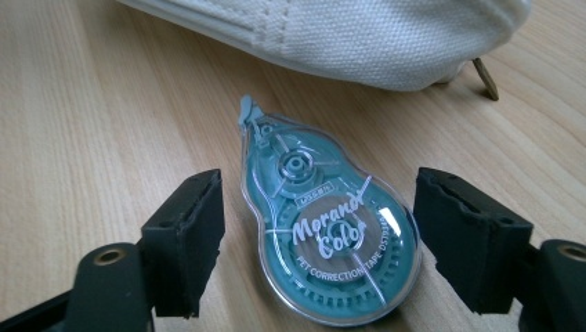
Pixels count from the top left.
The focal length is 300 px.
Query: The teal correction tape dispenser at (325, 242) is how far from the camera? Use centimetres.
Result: 9.8
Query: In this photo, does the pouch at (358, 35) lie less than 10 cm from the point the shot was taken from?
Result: yes
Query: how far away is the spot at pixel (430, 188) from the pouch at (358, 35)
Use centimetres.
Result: 4.5
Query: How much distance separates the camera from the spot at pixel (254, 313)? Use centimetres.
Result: 9.8
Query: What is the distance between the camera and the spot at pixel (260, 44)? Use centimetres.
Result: 7.5
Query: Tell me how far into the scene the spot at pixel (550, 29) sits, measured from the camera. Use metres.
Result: 0.157
